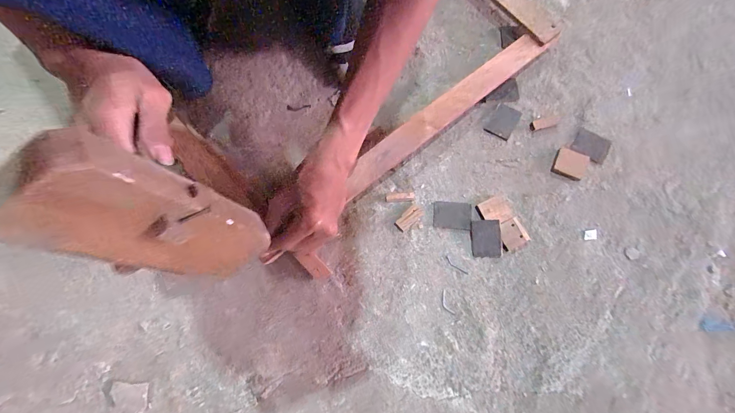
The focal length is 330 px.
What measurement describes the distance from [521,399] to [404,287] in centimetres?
18.4

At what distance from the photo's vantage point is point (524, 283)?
1.355 ft

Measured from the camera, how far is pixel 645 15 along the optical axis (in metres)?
0.494

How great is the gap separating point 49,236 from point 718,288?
684 mm

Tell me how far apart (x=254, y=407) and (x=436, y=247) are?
29.3cm

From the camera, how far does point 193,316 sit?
411 millimetres

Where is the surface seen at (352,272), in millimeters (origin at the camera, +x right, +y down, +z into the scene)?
(-19, 85, 419)

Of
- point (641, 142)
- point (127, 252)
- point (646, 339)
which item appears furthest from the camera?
point (641, 142)

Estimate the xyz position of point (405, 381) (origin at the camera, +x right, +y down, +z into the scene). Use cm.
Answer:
(4.6, 20.8, 38.9)

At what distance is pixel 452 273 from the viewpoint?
0.421m

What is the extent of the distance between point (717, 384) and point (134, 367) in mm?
693

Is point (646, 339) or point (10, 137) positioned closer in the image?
point (646, 339)

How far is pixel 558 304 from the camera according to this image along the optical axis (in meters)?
0.403

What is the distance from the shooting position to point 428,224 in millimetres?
436

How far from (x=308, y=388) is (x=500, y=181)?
359 mm

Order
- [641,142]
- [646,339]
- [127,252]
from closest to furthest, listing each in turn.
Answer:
[127,252] < [646,339] < [641,142]

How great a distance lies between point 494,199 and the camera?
0.436 metres

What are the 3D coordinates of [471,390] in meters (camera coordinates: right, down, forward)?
(0.124, 0.219, 0.389)

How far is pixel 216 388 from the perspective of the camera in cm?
39.4

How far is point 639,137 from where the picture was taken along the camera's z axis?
0.455 metres

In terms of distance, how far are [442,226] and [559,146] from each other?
0.200 m

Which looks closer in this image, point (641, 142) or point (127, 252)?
point (127, 252)
